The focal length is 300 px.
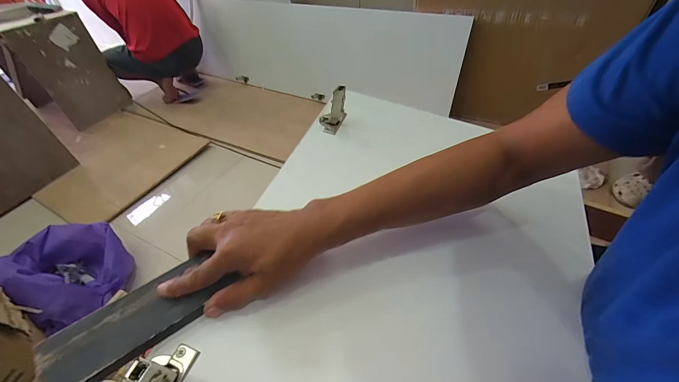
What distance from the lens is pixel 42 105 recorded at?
184.2 centimetres

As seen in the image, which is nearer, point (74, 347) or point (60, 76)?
point (74, 347)

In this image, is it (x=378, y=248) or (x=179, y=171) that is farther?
(x=179, y=171)

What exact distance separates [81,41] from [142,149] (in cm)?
66.4

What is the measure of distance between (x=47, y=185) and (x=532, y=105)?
6.736ft

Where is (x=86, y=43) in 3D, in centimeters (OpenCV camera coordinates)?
(-129.8, -75.9, 153.5)

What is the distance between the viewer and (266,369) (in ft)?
0.947

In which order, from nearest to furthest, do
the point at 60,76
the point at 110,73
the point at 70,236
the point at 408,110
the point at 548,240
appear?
the point at 548,240, the point at 408,110, the point at 70,236, the point at 60,76, the point at 110,73

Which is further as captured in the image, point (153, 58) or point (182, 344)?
point (153, 58)

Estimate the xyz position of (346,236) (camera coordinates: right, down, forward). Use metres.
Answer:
(0.007, 0.048, 0.317)

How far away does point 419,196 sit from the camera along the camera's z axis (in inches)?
13.00

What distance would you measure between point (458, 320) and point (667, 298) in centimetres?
17.1

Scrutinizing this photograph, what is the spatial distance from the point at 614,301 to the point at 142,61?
6.646 ft

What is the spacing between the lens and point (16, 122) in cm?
119.9

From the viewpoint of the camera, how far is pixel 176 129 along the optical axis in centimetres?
156.0

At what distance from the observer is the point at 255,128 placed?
1.511 meters

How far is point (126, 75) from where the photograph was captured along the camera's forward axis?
1.712 metres

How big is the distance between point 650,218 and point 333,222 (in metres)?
0.258

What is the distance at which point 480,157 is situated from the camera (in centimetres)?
32.9

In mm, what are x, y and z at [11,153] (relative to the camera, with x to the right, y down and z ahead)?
(-1316, -149, 1201)

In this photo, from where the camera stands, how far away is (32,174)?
125.9cm

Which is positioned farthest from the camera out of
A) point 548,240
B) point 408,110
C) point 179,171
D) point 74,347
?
point 179,171

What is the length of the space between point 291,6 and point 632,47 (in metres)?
1.564
